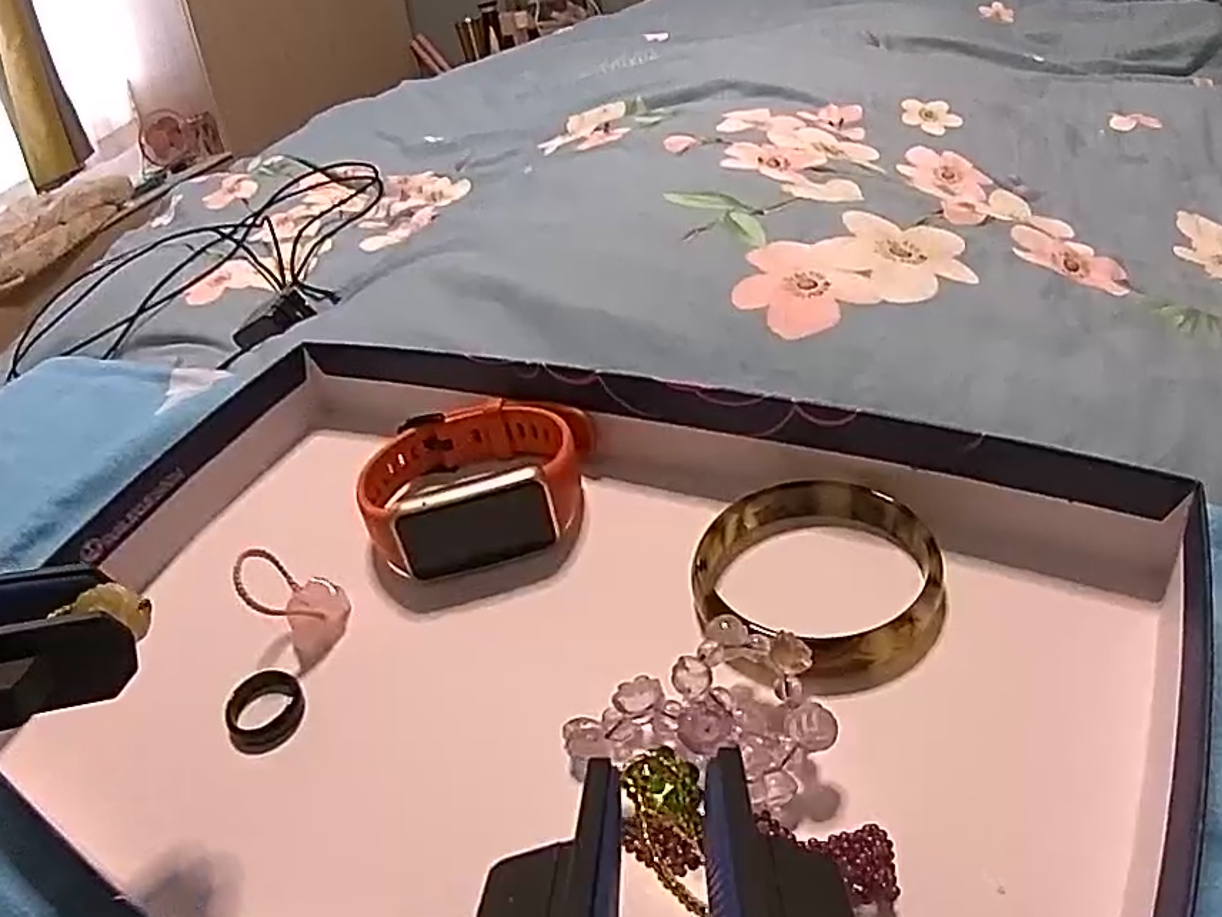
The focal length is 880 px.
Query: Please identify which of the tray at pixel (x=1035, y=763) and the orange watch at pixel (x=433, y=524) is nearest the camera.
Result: The tray is nearer.
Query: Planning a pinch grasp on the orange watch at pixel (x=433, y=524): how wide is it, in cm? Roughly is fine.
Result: Close to 6 centimetres.
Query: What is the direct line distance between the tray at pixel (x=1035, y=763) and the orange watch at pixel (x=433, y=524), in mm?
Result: About 158 millimetres apart.
